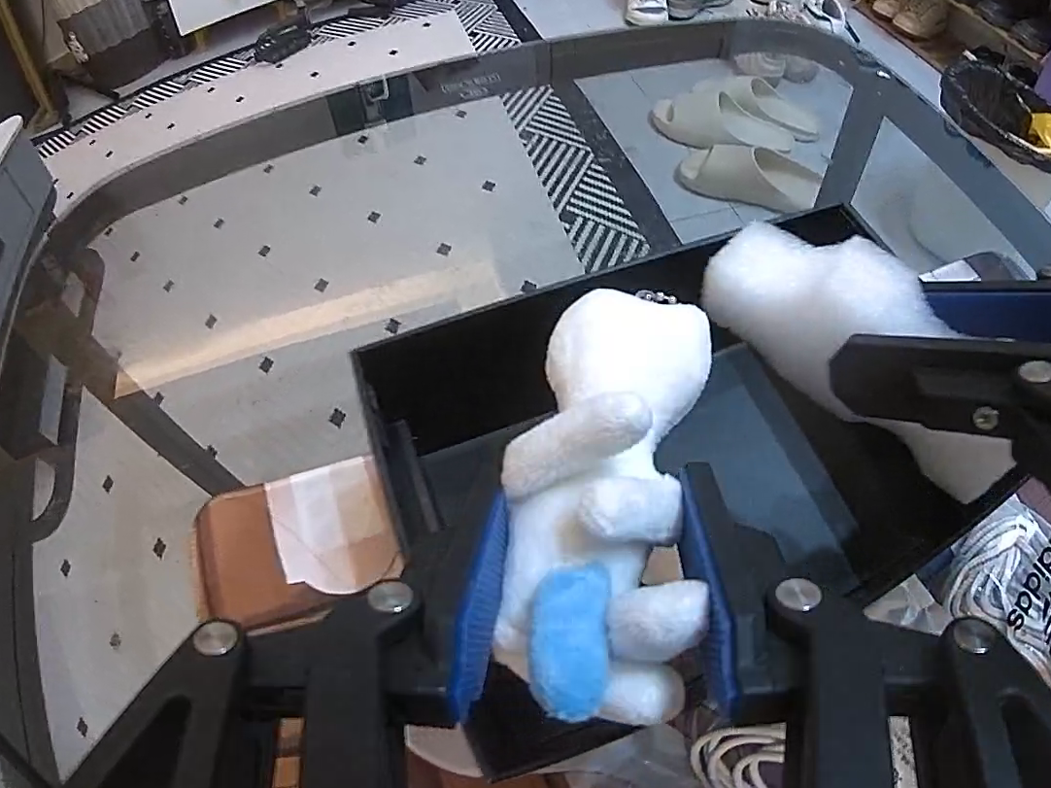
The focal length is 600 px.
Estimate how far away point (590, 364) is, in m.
0.128
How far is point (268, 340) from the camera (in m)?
0.741
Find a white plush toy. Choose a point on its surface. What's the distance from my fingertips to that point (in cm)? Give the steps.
Where the fingertips would meet: pixel (595, 483), depth ≈ 13.1 cm
White plush toy: pixel (592, 640), depth ≈ 8.3 cm
Forward = object depth - fingertip depth = 8.3 - 13.1 = -4.8 cm
Right of the fingertips ≈ -0.1 cm
Down from the fingertips ≈ 1.3 cm
Total distance = √(forward² + right² + down²) = √((-4.8)² + (-0.1)² + 1.3²) = 5.0 cm
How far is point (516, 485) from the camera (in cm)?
10.7
